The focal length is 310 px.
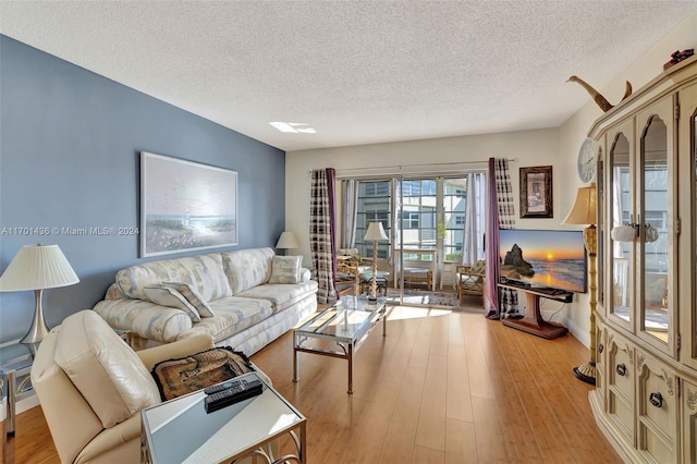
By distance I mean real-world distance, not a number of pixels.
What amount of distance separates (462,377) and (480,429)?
0.66 metres

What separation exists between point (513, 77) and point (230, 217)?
3.52 meters

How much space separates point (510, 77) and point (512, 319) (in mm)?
2909

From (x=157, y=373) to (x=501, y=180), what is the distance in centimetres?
429

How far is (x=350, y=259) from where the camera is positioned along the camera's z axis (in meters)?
5.33

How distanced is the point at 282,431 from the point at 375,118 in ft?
10.7

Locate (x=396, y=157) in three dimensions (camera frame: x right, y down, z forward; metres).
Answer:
(0.75, -1.16, 4.75)

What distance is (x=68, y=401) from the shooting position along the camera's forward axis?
1.12 metres

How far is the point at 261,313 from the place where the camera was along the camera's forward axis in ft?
10.3

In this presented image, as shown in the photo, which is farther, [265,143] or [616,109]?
[265,143]

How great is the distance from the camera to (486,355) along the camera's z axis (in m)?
3.01

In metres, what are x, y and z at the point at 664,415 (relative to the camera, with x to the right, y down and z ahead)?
(1.46, 0.85, 1.42)

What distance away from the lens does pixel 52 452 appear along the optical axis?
5.70 feet

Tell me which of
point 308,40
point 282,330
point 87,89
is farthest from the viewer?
point 282,330

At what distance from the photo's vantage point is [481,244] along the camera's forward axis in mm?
5004

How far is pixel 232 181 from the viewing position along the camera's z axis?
13.6 feet

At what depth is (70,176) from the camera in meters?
2.41

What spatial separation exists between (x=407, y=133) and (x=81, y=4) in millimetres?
3450

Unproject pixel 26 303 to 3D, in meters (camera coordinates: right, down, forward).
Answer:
(-2.28, 0.51, 2.17)

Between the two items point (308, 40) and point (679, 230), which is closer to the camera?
point (679, 230)

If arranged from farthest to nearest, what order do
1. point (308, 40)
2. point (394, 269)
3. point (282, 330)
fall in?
point (394, 269)
point (282, 330)
point (308, 40)

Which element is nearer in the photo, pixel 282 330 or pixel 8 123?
pixel 8 123

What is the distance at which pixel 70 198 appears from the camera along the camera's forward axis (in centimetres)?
241
